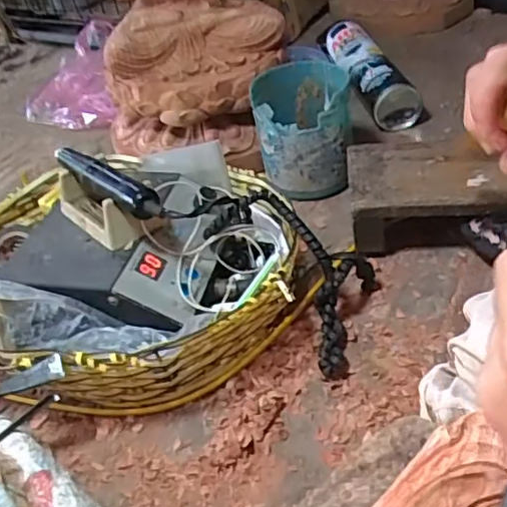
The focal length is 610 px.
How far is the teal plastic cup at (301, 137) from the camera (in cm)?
70.1
